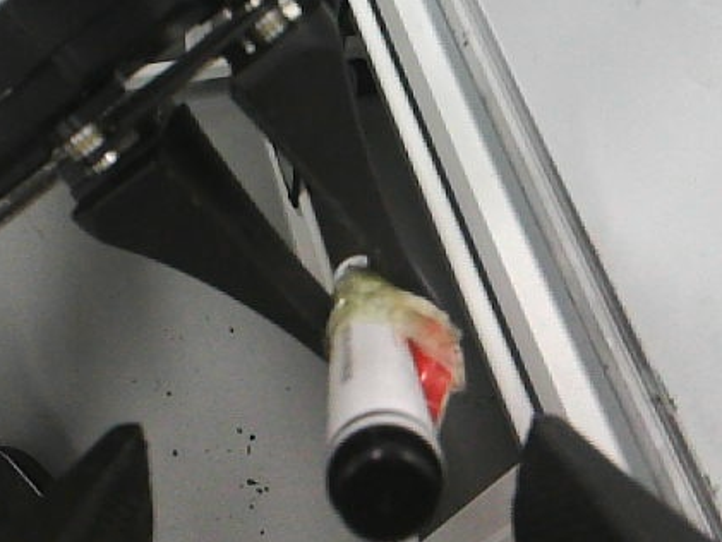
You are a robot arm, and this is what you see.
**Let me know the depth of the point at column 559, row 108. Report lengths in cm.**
approx. 26.8 centimeters

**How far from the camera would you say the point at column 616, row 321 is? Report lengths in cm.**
approx. 26.0 centimeters

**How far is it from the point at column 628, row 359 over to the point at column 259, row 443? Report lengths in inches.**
approx. 35.0 inches

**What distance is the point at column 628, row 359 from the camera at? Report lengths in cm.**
approx. 25.7 centimeters

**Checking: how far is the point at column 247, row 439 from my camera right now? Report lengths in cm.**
approx. 109.6 centimeters

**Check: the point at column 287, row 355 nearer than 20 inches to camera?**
no

